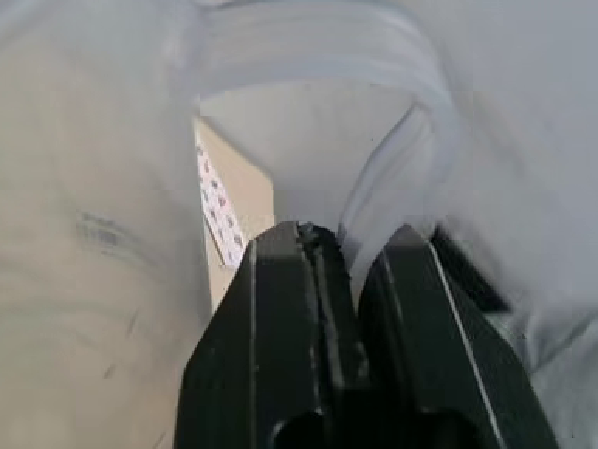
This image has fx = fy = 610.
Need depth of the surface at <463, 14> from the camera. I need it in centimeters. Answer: 63.7
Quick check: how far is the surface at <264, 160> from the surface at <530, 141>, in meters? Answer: 0.324
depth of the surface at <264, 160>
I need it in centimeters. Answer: 70.3
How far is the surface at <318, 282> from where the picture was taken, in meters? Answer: 0.068
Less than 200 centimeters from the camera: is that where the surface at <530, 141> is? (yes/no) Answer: yes
